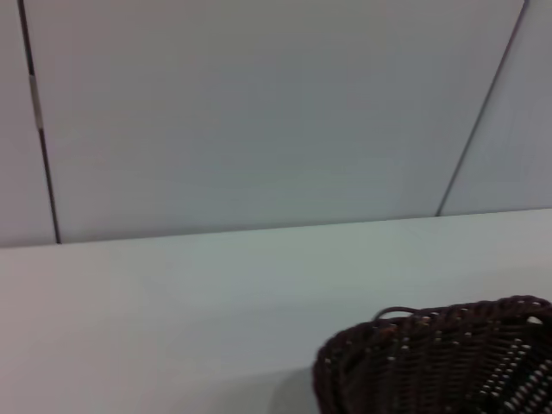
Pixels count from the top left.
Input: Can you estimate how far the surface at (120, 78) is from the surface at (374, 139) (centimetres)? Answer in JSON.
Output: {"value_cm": 24.3}
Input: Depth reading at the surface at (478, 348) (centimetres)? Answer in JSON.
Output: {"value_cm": 35.6}
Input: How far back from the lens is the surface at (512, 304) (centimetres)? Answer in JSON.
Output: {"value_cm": 35.2}
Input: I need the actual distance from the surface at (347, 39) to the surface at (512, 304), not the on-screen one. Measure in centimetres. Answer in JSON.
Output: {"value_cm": 24.3}
